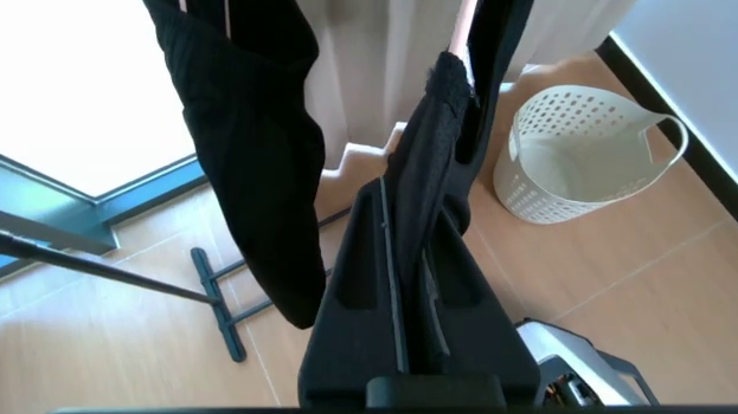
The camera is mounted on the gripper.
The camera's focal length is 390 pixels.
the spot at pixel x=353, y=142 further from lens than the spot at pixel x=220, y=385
yes
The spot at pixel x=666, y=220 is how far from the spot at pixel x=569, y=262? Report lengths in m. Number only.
0.39
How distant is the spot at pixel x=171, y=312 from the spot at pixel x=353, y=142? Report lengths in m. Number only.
0.85
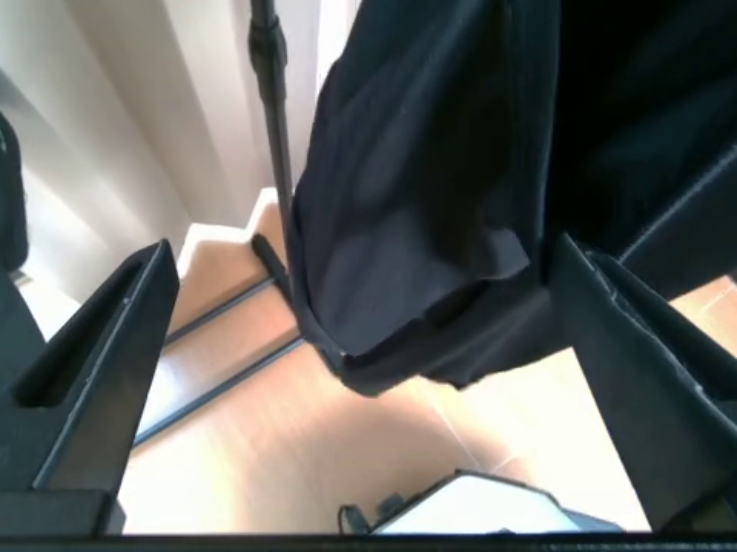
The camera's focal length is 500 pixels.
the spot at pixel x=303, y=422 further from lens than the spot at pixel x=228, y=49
yes
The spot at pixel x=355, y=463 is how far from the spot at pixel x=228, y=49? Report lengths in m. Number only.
0.84
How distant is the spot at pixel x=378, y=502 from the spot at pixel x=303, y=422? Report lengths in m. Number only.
0.23
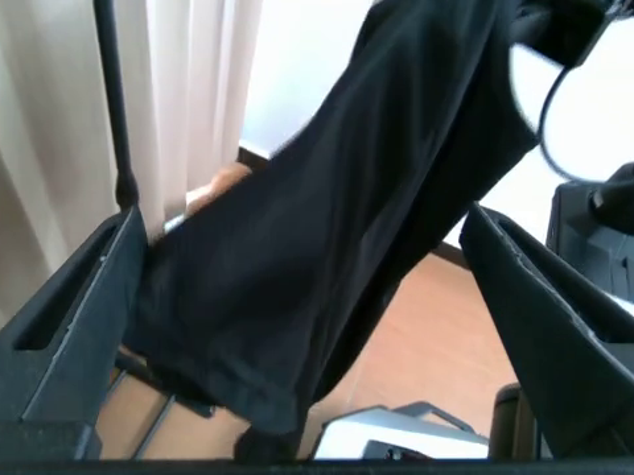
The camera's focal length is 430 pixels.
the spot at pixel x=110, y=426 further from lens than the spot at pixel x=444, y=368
no
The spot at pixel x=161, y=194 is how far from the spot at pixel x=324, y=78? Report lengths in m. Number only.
0.75
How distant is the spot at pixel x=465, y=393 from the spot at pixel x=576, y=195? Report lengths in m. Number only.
0.93
